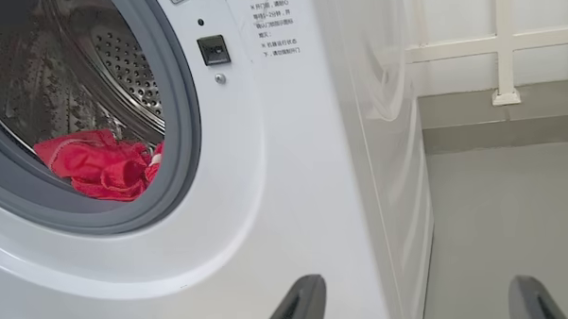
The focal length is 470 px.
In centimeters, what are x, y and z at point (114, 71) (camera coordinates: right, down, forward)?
(-27.1, -14.3, 86.7)

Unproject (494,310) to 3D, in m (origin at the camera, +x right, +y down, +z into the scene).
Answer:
(0.317, 0.230, 0.639)

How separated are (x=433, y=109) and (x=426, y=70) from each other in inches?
4.36

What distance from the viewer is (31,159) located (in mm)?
640

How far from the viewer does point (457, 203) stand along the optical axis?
0.912 m

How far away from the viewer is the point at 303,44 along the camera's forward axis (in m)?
0.369

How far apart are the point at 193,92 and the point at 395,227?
26.4 centimetres

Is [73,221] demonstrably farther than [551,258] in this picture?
No

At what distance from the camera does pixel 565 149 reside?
95.9cm

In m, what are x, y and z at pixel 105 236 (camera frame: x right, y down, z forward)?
(-0.197, 0.089, 0.573)

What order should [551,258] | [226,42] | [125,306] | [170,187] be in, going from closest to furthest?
[226,42]
[170,187]
[125,306]
[551,258]

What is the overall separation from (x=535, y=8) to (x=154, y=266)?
3.364 feet

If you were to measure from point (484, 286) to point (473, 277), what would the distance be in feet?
0.101

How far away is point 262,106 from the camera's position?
1.325 ft

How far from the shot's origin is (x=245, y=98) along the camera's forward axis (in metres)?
0.426

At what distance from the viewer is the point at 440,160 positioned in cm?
108.9

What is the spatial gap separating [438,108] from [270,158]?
0.870 m

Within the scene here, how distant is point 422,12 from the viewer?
1.152 metres

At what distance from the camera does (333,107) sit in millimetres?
386

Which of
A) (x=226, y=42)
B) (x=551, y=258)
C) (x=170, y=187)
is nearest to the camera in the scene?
(x=226, y=42)

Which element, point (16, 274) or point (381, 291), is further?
point (16, 274)

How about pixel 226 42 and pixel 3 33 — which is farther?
pixel 3 33

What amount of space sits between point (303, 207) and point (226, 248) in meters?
0.118
